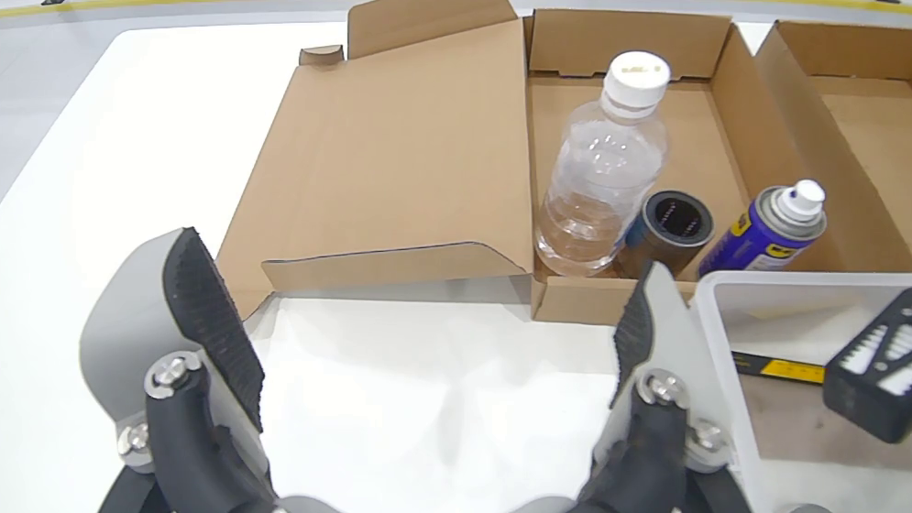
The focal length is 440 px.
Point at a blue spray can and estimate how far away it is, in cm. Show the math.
Position in the image: (770, 225)
Endpoints: (743, 213), (791, 262)
Size in the image = sqrt((791 - 743)**2 + (262 - 213)**2) = 69 px
True size ~ 4.6 cm
Distance from the camera = focal length * true size / size in the image = 440 * 4.6 / 69 = 29.3 cm
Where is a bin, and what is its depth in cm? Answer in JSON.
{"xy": [712, 311], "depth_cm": 24.4}
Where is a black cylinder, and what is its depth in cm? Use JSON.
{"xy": [674, 222], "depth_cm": 32.3}
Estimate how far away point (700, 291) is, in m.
0.251
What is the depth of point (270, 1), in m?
2.151
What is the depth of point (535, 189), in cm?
40.3
